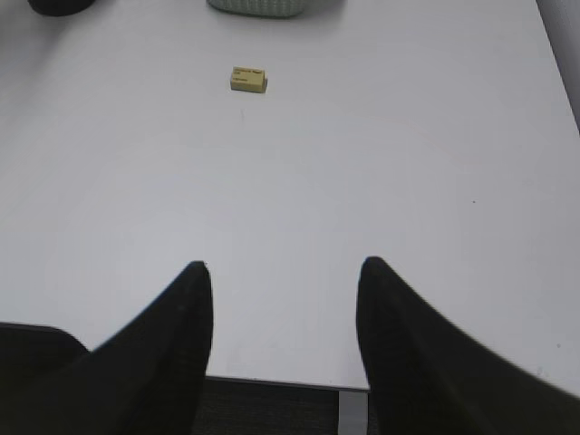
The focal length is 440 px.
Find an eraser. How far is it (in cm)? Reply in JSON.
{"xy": [246, 79], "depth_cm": 43.5}
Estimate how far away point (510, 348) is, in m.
0.320
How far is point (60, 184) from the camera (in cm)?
37.9
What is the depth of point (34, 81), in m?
0.437
